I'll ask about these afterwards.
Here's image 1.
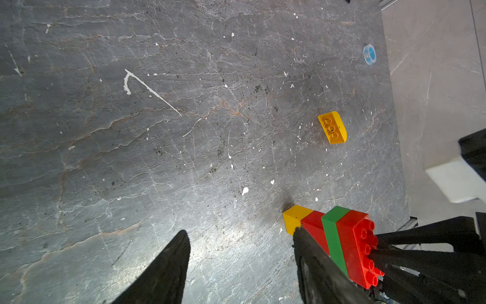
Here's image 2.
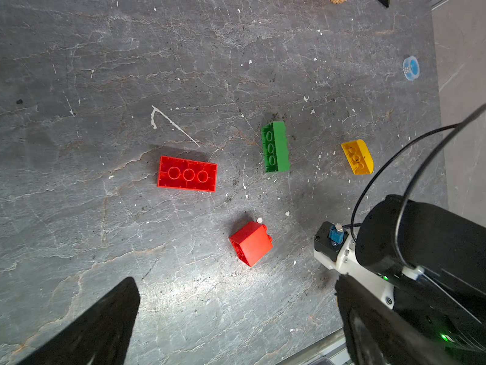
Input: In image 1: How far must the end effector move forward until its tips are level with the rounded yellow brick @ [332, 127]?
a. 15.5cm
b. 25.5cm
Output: b
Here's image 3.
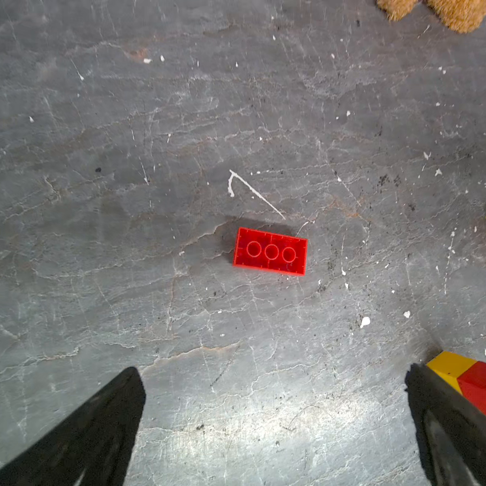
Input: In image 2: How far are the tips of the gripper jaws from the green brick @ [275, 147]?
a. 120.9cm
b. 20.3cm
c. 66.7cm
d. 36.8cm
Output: b
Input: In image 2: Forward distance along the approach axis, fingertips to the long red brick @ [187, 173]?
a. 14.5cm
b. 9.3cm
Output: a
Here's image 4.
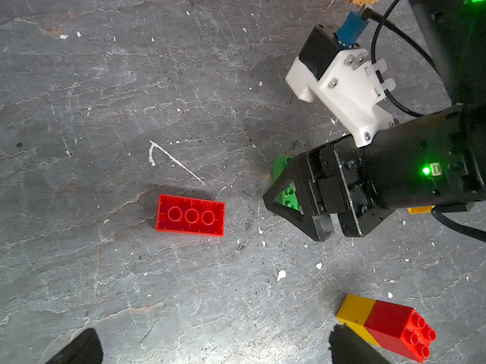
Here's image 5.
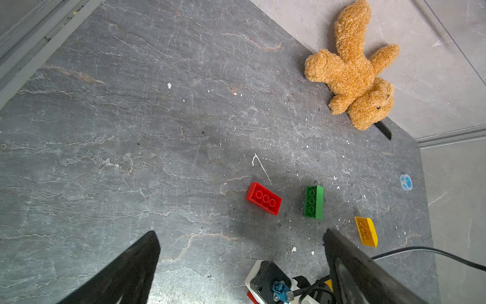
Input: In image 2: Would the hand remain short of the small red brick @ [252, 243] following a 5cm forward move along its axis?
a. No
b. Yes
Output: b
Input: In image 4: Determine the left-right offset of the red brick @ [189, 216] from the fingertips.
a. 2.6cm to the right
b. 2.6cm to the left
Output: b
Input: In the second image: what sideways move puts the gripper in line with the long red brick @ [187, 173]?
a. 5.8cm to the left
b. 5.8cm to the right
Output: a
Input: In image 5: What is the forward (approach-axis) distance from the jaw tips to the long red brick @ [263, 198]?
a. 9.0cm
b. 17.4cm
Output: b
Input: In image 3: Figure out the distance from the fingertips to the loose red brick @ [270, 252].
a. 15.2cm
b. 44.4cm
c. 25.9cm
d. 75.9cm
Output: a
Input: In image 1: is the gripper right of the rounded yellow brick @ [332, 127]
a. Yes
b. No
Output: b
